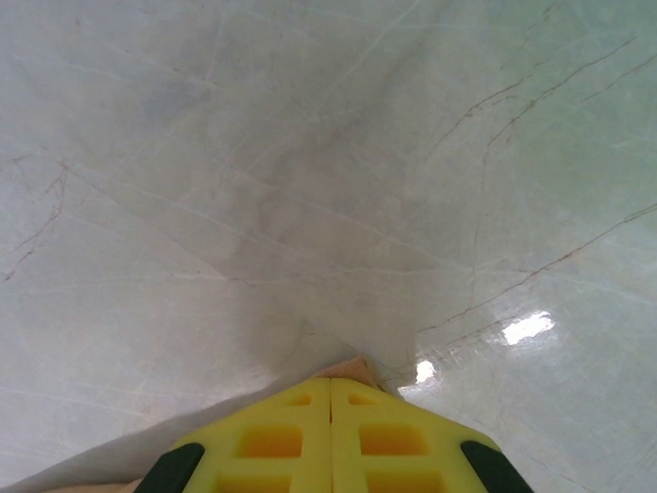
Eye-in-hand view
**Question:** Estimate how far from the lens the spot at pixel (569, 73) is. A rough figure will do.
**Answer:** ~72 millimeters

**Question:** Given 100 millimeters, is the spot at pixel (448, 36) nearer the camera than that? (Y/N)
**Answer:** Y

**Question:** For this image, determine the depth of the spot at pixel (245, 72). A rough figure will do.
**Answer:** ~74 millimeters

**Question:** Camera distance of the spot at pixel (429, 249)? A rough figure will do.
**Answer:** ~84 millimeters

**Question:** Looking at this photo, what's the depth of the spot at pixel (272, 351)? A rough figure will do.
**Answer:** ~94 millimeters

